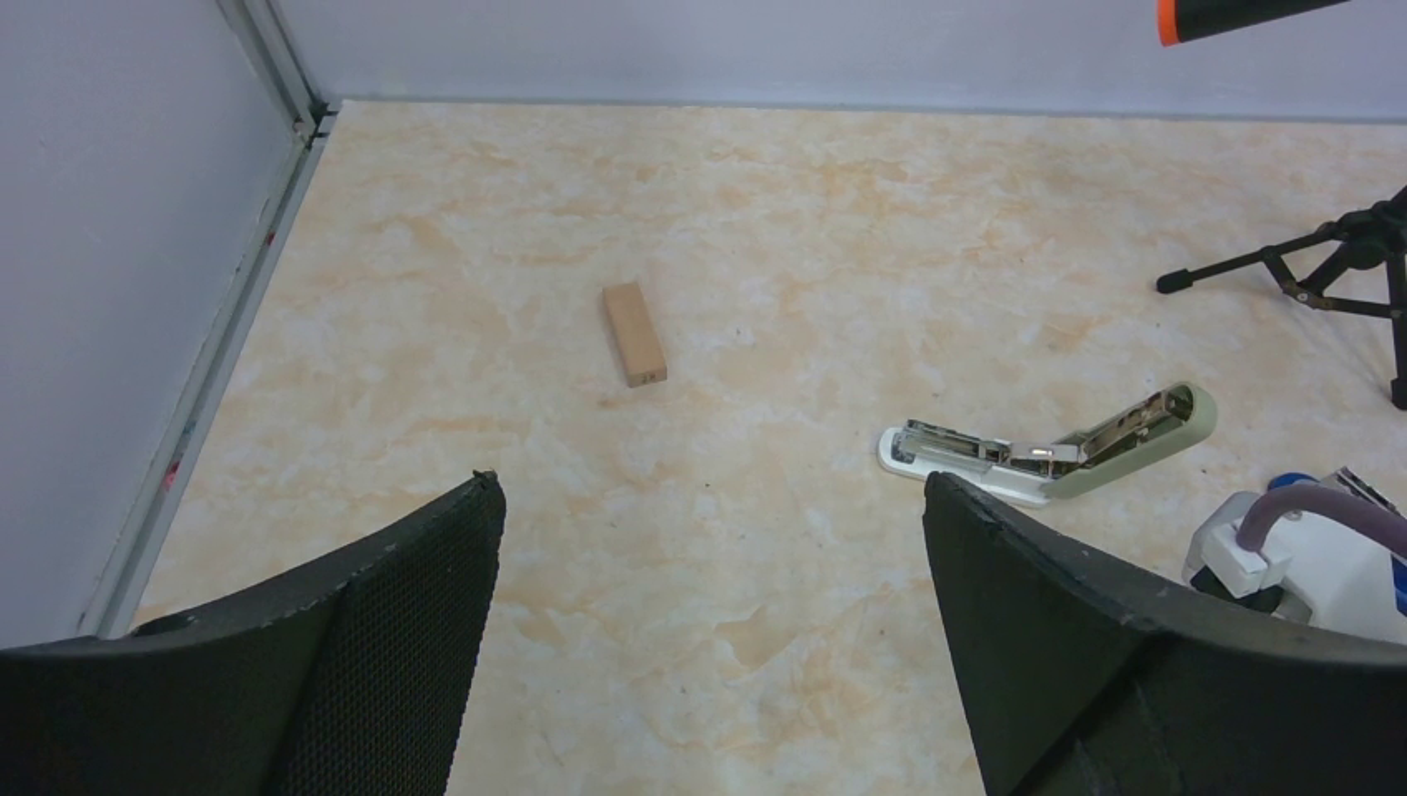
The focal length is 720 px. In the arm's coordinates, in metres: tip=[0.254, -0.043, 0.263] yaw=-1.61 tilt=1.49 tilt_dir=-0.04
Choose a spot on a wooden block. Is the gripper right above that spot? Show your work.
Wooden block: at (637, 344)
Spot straight below the gripper: (692, 730)
Gap right in the image: about -0.041 m
Gap up in the image: about 0.227 m
Image right, in the arm's axes = (cos(yaw), sin(yaw)) = (cos(-1.61), sin(-1.61)) = (-0.039, -0.999)
Image up, in the arm's axes = (-sin(yaw), cos(yaw)) = (0.999, -0.039)
Move = gap right * image right + gap up * image up = -0.041 * (-0.039, -0.999) + 0.227 * (0.999, -0.039) = (0.228, 0.032) m
New position = tip + move = (0.254, -0.043) + (0.228, 0.032) = (0.482, -0.011) m
Distance to move = sqrt(0.228^2 + 0.032^2) = 0.230 m
Lined up (within 0.02 m)? 0.230 >= 0.02, so no
